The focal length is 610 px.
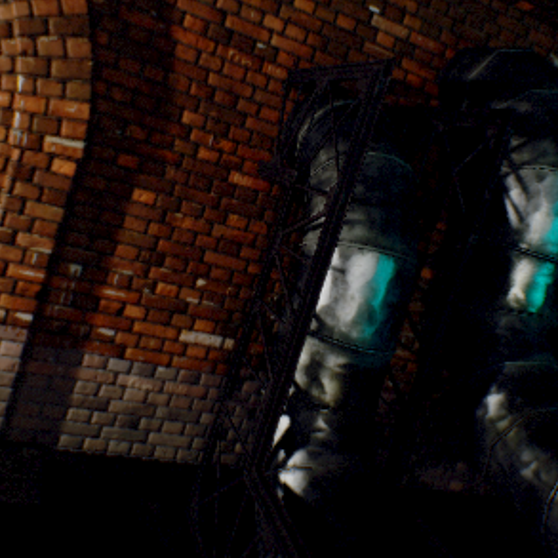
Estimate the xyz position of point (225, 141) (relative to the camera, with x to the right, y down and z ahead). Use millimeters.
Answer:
(-337, -894, 3840)

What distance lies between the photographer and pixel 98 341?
3.94 m

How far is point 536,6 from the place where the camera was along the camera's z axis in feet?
13.6

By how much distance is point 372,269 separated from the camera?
9.87 ft

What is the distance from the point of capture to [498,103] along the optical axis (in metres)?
3.57

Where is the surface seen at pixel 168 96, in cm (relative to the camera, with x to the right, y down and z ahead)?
(-67, -113, 365)

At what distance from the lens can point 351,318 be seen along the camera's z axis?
3020 millimetres

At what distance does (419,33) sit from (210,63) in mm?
1505

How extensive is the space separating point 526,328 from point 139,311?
7.64 feet

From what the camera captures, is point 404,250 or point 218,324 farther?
point 218,324

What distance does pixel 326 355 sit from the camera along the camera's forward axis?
3.06 metres

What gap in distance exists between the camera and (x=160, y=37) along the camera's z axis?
139 inches

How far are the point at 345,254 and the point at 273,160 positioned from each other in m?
0.97

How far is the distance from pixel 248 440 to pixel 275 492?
1.70 m

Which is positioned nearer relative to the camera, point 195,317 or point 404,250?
point 404,250

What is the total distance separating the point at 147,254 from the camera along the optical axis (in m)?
3.89

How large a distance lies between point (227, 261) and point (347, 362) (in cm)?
133

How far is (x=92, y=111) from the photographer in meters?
3.54

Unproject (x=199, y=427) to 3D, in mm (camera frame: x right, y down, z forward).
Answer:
(-544, 995, 4345)

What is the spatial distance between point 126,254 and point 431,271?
7.39 feet
